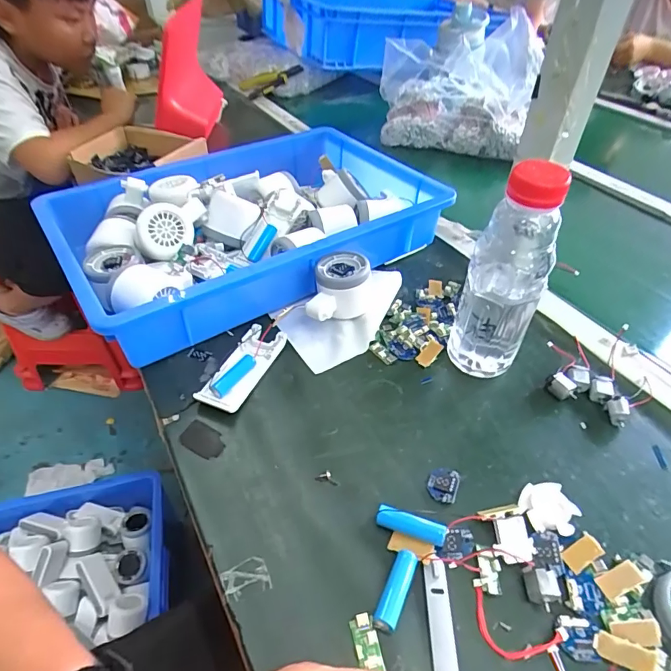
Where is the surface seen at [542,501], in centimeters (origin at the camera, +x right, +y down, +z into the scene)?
(15.7, 12.6, 33.9)

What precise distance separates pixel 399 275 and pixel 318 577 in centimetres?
35.1

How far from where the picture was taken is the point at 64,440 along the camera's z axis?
1198mm

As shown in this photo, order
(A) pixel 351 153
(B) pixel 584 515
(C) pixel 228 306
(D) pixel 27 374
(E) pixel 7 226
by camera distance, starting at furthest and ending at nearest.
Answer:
(D) pixel 27 374, (E) pixel 7 226, (A) pixel 351 153, (C) pixel 228 306, (B) pixel 584 515

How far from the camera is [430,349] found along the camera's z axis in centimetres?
45.6

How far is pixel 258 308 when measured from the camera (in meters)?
0.470

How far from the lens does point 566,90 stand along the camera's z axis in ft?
1.299

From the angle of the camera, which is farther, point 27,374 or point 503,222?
point 27,374

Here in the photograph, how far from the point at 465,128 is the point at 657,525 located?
0.703 meters

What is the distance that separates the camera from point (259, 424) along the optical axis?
0.391 m

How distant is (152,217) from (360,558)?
37.7 cm

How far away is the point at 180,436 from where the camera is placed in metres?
0.381

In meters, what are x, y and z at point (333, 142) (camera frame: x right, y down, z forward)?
(-0.003, -0.296, 0.686)

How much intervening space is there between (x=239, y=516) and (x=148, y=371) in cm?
17.7

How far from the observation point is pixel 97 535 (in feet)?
2.670

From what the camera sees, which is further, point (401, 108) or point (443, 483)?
point (401, 108)

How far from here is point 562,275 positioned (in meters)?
0.541

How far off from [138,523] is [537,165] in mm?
868

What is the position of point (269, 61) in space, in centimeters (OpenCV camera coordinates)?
(-17.2, -71.8, 117.3)

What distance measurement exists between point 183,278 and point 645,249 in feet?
1.869

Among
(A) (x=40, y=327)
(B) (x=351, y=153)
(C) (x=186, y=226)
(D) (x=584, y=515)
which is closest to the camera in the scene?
(D) (x=584, y=515)

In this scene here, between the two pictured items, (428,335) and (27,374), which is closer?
(428,335)

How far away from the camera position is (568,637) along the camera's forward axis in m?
0.282
